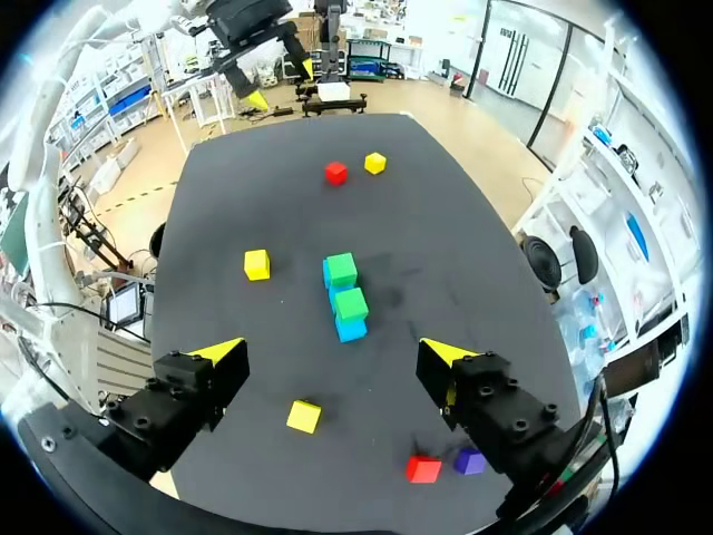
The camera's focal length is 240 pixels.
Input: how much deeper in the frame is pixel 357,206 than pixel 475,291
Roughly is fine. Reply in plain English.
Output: Just about 8 cm.
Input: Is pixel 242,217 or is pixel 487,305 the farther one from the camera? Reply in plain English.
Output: My answer is pixel 242,217.
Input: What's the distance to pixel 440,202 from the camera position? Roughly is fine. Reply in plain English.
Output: Approximately 42 cm.
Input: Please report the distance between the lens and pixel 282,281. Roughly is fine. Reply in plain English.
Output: The camera is 33 cm from pixel 282,281.
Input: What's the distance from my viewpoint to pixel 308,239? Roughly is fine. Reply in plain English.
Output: It's 37 cm away.
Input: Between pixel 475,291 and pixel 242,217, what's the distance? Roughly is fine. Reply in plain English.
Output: They're about 41 cm apart.
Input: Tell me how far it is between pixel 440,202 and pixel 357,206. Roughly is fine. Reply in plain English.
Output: approx 17 cm
